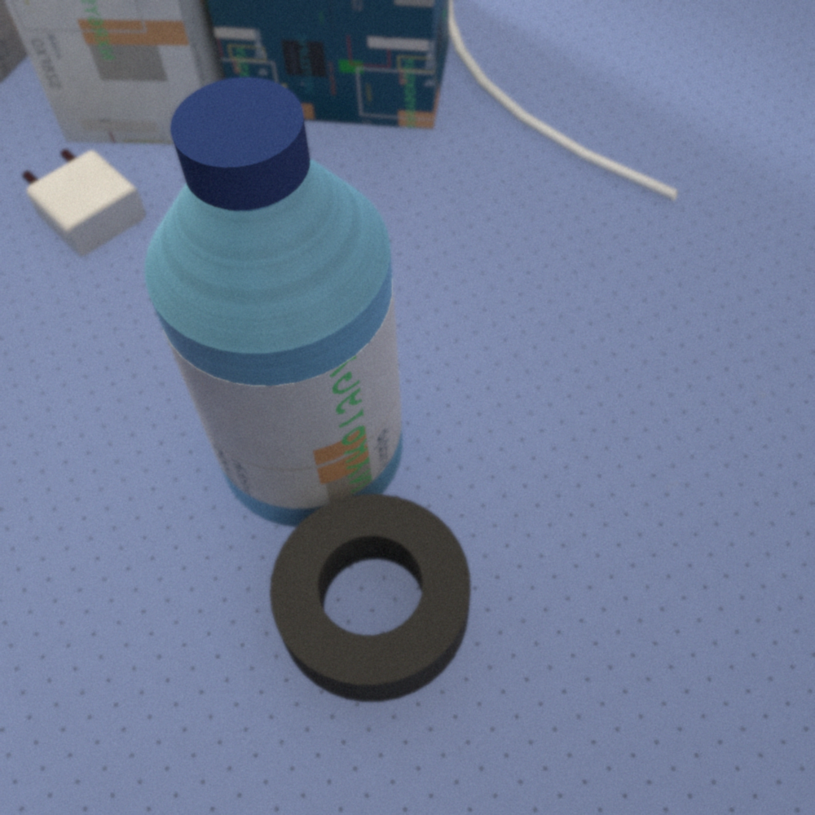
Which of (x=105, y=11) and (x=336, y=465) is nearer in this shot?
(x=336, y=465)

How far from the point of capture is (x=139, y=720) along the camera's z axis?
27.8 centimetres

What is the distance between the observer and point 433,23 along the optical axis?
1.211ft

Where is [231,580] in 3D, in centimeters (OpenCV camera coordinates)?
(-5.8, 5.7, 30.2)

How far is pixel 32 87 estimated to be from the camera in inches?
17.30

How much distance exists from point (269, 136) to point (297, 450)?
96mm

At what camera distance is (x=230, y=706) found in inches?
11.01

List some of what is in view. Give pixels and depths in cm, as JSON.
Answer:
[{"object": "bottle", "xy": [277, 306], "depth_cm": 22.2}]

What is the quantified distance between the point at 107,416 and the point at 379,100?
0.600 ft

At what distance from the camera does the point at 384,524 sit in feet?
0.951

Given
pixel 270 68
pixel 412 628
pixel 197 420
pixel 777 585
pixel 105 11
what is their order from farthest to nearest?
pixel 270 68 → pixel 105 11 → pixel 197 420 → pixel 777 585 → pixel 412 628

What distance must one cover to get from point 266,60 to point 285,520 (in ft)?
0.681

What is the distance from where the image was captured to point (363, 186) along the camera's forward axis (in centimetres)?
39.8

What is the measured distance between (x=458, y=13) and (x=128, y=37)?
0.173 metres

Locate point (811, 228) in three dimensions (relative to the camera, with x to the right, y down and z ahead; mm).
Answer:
(166, -74, 377)

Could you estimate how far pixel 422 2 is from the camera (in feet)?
1.186

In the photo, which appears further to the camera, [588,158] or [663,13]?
[663,13]

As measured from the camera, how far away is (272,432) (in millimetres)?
258
